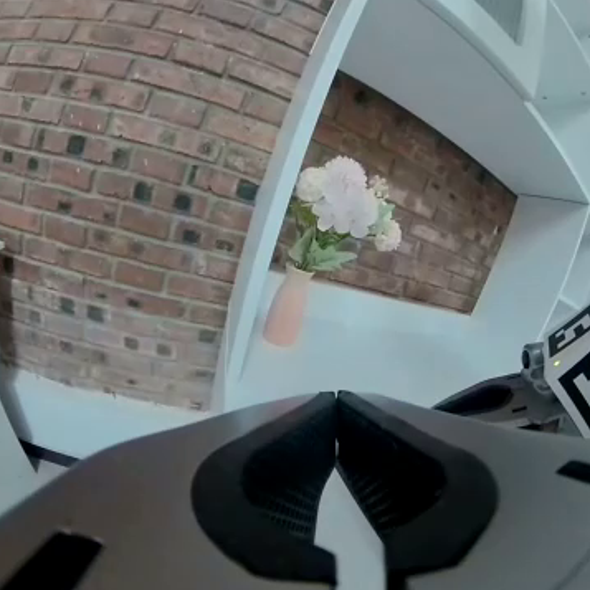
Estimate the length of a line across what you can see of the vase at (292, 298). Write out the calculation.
Real span ≈ 12.4 cm
Endpoints: (277, 344), (301, 271)
Span in the image = √((301 − 277)² + (344 − 271)²) = 77 px
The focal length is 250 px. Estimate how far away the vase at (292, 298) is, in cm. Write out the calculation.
Depth = focal length × real span / span in the image = 250 × 12.4 / 77 = 40.3 cm
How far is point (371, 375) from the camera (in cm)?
39.4
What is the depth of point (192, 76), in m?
0.38
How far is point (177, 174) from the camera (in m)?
0.43
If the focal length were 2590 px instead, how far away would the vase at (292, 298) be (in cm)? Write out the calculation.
Depth = focal length × real span / span in the image = 2590 × 12.4 / 77 = 417.1 cm
